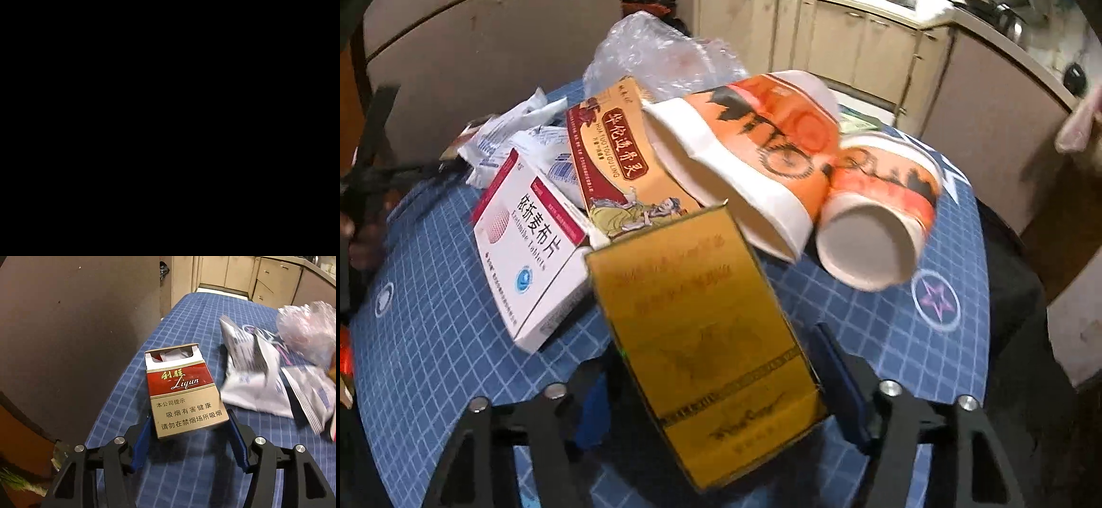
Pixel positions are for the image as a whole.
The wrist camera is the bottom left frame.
In reality, the red-and-gold cigarette pack at [183, 390] is 5.3 centimetres wide.
The distance between the lens and the blue checked tablecloth at [189, 477] is 9.2 centimetres.
The camera is separated from the red-and-gold cigarette pack at [183, 390] by 11.4 centimetres.
